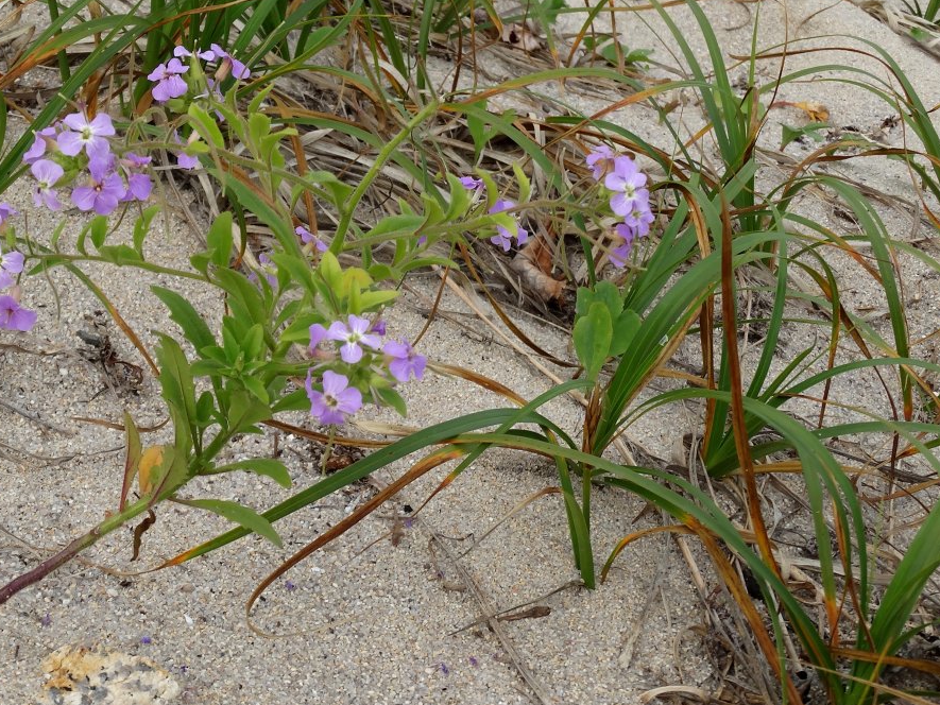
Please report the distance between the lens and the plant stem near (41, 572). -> Around 53.7 centimetres.
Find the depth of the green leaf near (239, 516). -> That's 51.4 centimetres.
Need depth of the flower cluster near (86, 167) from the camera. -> Maybe 54.0 centimetres.
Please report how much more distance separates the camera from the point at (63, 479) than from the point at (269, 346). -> The gap is 8.2 centimetres.
